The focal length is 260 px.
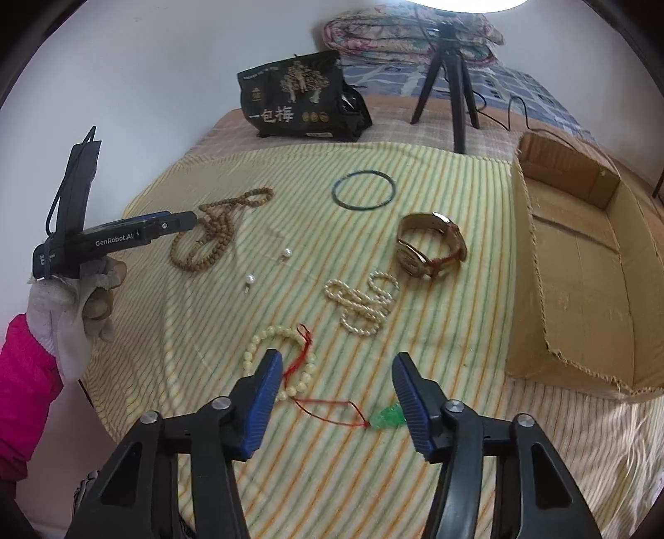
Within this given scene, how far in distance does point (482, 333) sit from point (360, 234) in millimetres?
136

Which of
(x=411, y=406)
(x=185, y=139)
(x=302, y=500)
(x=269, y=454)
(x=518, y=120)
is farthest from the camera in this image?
(x=185, y=139)

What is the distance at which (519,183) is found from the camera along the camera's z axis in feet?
0.52

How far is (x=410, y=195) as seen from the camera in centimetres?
25.0

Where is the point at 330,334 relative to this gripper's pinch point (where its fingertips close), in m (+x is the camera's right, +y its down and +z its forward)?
(-0.004, -0.002, 0.060)

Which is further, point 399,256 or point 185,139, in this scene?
point 185,139

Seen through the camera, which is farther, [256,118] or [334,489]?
[256,118]

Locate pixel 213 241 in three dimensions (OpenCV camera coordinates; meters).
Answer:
(-0.145, -0.056, 0.277)

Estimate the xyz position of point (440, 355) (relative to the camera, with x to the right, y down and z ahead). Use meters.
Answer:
(0.074, 0.047, 0.162)

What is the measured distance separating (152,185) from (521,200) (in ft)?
2.04

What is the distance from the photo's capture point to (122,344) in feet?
0.75

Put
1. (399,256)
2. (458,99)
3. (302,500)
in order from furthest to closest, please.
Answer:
(458,99)
(399,256)
(302,500)

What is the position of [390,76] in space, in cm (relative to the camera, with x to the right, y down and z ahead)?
(17.8, -67.3, 58.7)

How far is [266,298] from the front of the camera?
217mm

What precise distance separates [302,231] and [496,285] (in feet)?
0.61

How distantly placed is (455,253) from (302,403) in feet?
0.52

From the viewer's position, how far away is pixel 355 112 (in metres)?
0.31

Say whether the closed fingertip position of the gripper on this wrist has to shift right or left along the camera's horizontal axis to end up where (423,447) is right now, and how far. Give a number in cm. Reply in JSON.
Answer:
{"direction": "right", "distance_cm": 2.4}

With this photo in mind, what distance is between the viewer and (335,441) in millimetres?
148

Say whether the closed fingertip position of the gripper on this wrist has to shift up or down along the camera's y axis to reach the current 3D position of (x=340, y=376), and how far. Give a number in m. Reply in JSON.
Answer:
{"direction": "down", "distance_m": 0.026}

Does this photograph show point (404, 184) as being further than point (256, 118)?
No

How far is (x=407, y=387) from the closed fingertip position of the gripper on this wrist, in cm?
5.3

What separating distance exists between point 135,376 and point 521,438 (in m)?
0.32

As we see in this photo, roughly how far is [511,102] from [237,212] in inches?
28.45

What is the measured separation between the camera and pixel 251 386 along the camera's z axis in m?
0.08

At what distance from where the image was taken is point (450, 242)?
201mm

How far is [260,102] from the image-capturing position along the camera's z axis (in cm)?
35.1
